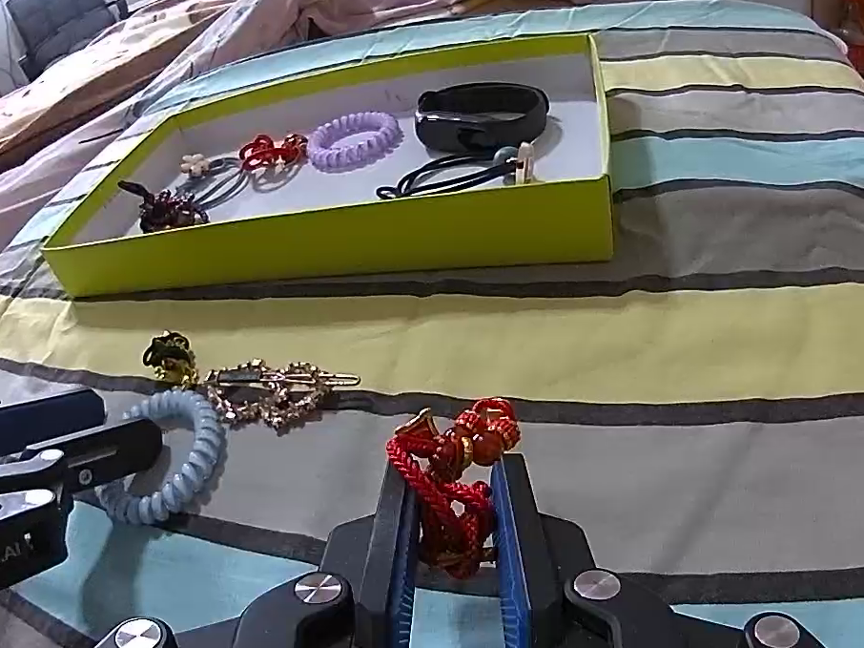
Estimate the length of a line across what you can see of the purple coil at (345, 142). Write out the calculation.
Real size: about 5.1 cm
Endpoints: (308, 155), (400, 125)
Size in pixels = sqrt((400 - 308)^2 + (155 - 125)^2) = 97 px
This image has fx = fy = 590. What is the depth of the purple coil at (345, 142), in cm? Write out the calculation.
Depth = focal length * real size / size in pixels = 590 * 5.1 / 97 = 31.0 cm
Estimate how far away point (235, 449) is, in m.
0.179
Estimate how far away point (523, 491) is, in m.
0.102
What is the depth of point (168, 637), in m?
0.063
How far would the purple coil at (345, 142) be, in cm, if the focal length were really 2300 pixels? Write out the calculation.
Depth = focal length * real size / size in pixels = 2300 * 5.1 / 97 = 120.9 cm
